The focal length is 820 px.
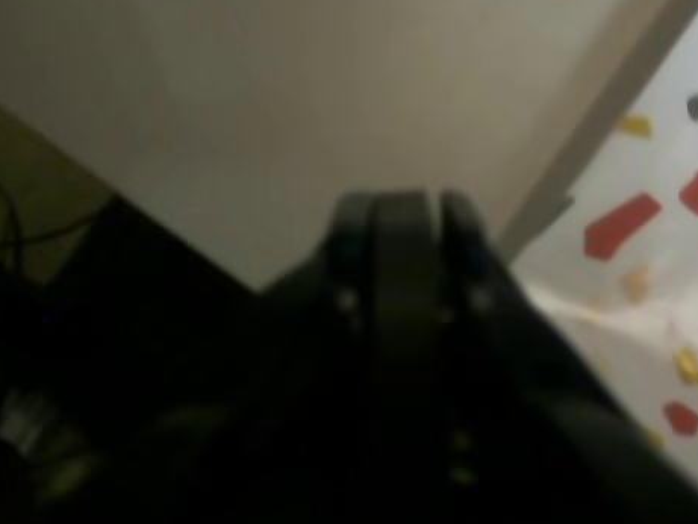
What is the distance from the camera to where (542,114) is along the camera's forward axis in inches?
8.34

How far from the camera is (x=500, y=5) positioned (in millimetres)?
217

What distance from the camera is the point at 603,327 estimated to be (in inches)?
7.64

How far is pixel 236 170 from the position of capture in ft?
0.712

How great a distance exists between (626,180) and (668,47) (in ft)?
0.111

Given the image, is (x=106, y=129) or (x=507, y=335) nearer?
(x=507, y=335)

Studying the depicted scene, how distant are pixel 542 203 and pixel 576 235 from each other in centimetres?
1.2

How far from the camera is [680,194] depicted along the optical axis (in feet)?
0.643

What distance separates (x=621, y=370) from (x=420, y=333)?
4.42 inches

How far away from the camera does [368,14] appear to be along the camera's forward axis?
0.220 metres

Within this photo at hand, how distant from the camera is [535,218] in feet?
0.646

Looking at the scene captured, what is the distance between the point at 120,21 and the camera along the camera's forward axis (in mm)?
226

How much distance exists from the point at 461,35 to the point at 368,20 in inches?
0.97

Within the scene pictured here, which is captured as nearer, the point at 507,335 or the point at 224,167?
the point at 507,335

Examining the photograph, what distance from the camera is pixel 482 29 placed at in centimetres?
21.7

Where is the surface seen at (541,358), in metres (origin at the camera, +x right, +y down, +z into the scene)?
(0.019, 0.010, 0.081)

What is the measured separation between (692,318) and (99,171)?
0.508ft

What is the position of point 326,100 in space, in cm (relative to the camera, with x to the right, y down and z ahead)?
(-0.5, -4.2, 21.8)

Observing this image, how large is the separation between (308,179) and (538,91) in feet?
0.210

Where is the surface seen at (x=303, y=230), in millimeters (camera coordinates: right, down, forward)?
(-11, -8, 212)
